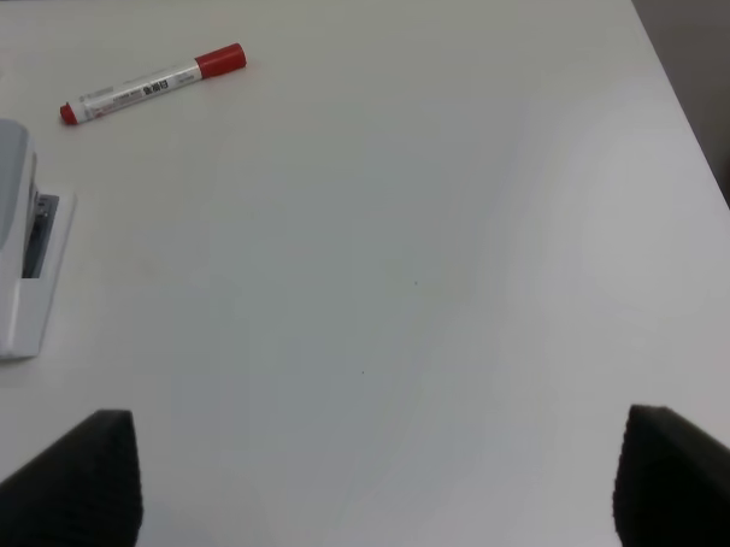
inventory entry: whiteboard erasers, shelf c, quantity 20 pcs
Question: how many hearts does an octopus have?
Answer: an octopus has three hearts.

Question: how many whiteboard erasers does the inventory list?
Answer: the inventory lists 20 pcs of whiteboard erasers.

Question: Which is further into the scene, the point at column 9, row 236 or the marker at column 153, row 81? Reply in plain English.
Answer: Farther: the marker

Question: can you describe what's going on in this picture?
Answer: it's a mostly empty, pale tabletop with a red and white marker lying near the top left. part of a grey and white object pokes in from the left edge. the dark tips of a gripper show in the two bottom corners.

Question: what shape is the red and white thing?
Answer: a long, thin cylinder

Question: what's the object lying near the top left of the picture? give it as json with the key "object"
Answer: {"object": "marker"}

